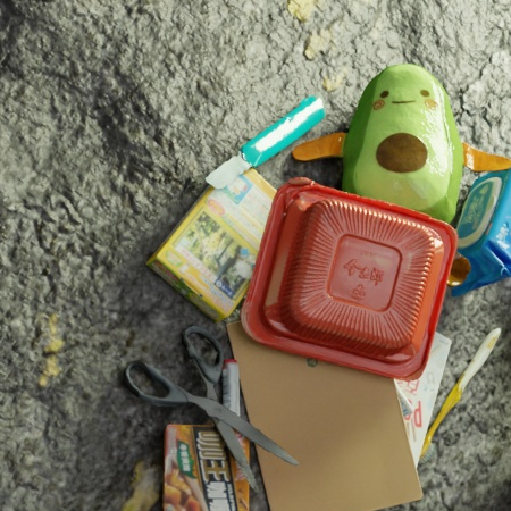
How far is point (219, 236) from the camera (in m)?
0.97
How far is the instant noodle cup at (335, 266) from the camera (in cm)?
97.0
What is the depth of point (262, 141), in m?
1.01
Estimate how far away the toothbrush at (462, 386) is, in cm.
111.5
